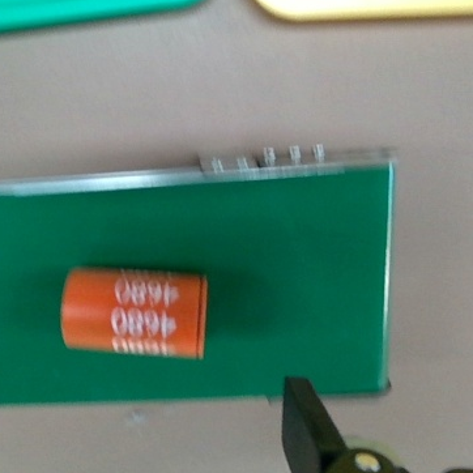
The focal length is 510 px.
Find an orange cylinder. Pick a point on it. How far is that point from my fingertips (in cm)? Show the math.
Where the fingertips would meet: pixel (139, 388), depth ≈ 16.4 cm
Orange cylinder: pixel (131, 312), depth ≈ 28.5 cm
Forward = object depth - fingertip depth = 28.5 - 16.4 = 12.1 cm
Right of the fingertips ≈ -1.3 cm
Down from the fingertips ≈ 0.1 cm
Total distance = sqrt(forward^2 + right^2 + down^2) = sqrt(12.1^2 + (-1.3)^2 + 0.1^2) = 12.2 cm
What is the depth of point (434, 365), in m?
0.392
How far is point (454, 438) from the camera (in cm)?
40.8
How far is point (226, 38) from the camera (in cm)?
33.9
